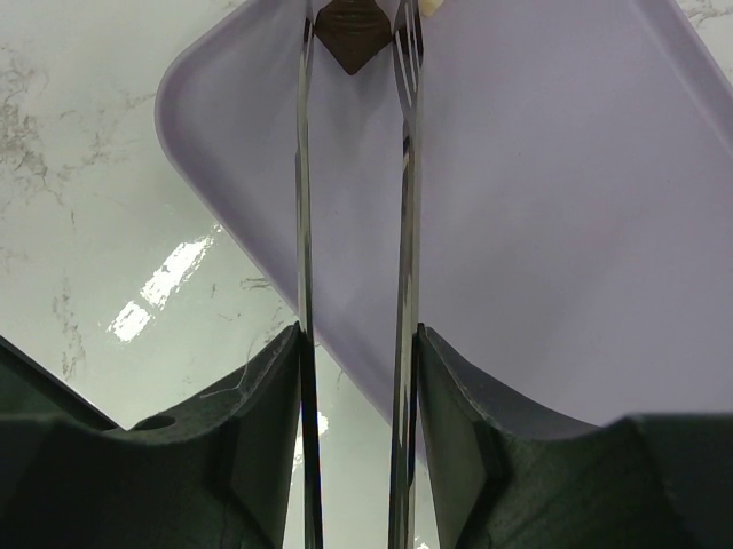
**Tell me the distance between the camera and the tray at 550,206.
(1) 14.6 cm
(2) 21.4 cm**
(2)

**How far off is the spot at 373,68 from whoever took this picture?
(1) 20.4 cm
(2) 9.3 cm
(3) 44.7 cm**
(1)

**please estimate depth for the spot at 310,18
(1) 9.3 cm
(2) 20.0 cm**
(2)

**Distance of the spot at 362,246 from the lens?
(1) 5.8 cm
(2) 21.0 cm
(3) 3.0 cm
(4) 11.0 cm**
(2)

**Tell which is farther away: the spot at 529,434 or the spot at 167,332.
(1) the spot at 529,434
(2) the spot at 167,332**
(2)

